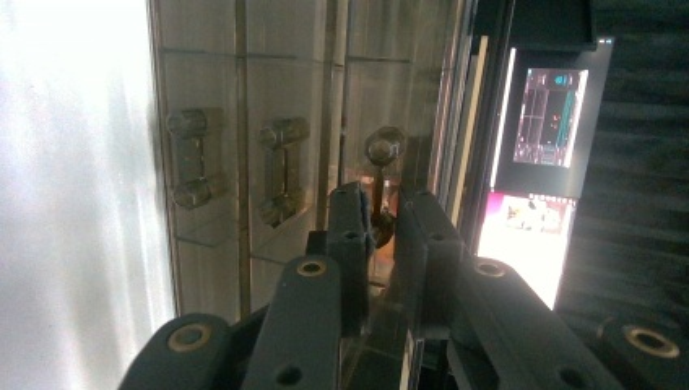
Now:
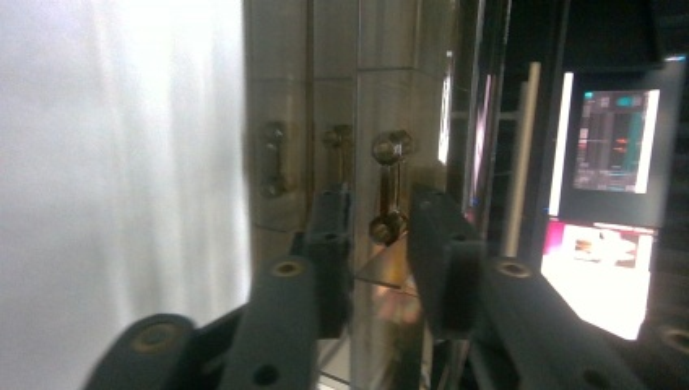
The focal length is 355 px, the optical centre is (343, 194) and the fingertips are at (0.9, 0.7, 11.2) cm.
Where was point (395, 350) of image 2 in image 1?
out of view
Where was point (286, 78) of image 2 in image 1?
[210, 48]
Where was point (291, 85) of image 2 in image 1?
[217, 60]
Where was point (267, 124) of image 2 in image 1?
[186, 111]
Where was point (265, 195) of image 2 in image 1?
[187, 202]
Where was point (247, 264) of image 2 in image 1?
[170, 281]
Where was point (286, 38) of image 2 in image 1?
out of view
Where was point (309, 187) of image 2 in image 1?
[243, 189]
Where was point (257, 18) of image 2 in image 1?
out of view
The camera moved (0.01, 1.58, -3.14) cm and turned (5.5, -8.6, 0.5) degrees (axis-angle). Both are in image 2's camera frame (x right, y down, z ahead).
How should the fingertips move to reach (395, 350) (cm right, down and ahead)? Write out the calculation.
Match in image 1: out of view, so can't triangulate
Depth by eye ≈ 11.1 cm
Right of the camera = (x - centre x) × depth / focal length = (395 - 343) × 11.1 / 355 = 1.6 cm
Down from the camera = (y - centre y) × depth / focal length = (350 - 194) × 11.1 / 355 = 4.9 cm
Offset = (right, down, depth) - fingertips = (1.6, 4.9, 11.1) - (0.9, 0.7, 11.2) = (0.7, 4.2, -0.1) cm
Would closing now pinch that exact spot? no
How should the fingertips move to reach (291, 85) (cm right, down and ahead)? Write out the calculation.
Match in image 1: (217, 60)
Lens distortion: small
With the camera's turn undone = (217, 60) rotated by (-5.5, 8.6, -0.5) degrees = (276, 103)
Disparity in y = 103 - 85 = 18 px
Pixels from centre = 103 - 194 = -91 px
Depth = (focal length × move down - pixels from centre × move ahead) / disparity = (355 × 1.58 - (-91) × (-3.14)) / 18 = (560.9 - 285.74) / 18 = 275.16 / 18 = 15.3 cm
Right of the camera = (x - centre x) × depth / focal length = (291 - 343) × 15.3 / 355 = -2.2 cm
Down from the camera = (y - centre y) × depth / focal length = (85 - 194) × 15.3 / 355 = -4.7 cm
Offset = (right, down, depth) - fingertips = (-2.2, -4.7, 15.3) - (0.9, 0.7, 11.2) = (-3.1, -5.4, 4.1) cm
Would closing now pinch that exact spot? no
